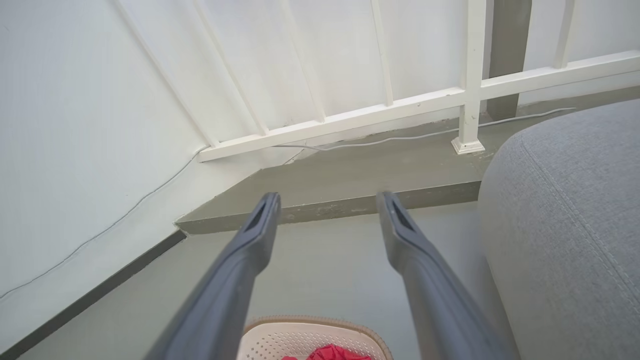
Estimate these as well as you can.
How much farther pixel (376, 163) is than pixel (506, 90) from the camera: 19.7 cm.
Pixel (535, 91) appears at a camera distance of 71.5 cm.
The direct distance between pixel (506, 90) and pixel (93, 22) works out to 101.6 cm.
The estimated distance from pixel (479, 241) to pixel (311, 74) is 55.9 cm.
In this image, the depth of pixel (292, 134) is roughly 71.7 cm.
